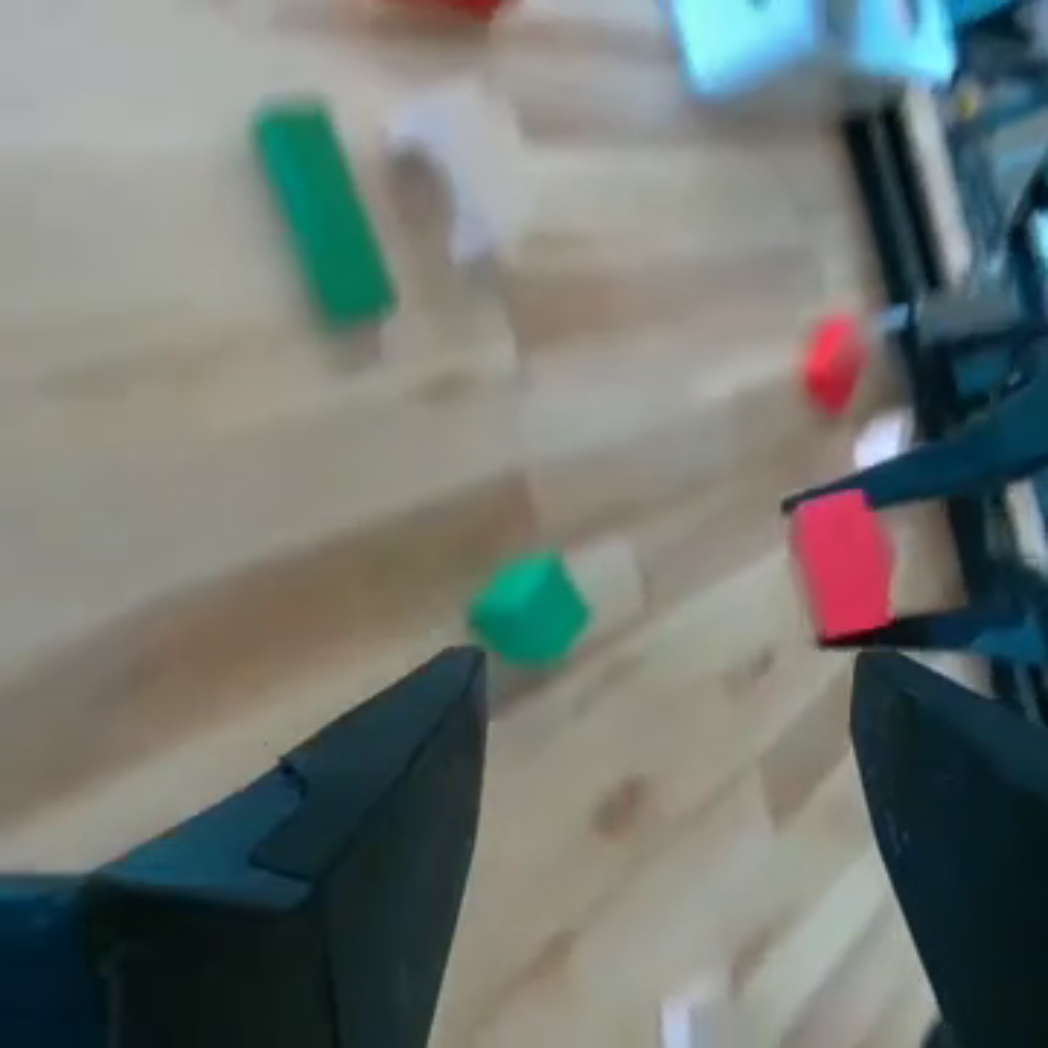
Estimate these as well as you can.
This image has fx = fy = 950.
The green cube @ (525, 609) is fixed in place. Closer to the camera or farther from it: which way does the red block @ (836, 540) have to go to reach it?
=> farther
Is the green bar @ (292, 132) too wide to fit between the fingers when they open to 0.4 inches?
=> yep
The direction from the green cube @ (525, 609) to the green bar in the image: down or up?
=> up
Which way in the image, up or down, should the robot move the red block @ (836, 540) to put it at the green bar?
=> up
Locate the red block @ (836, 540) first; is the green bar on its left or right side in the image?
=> left
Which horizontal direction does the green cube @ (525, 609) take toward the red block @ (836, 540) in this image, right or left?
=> right
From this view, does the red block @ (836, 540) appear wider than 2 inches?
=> nope
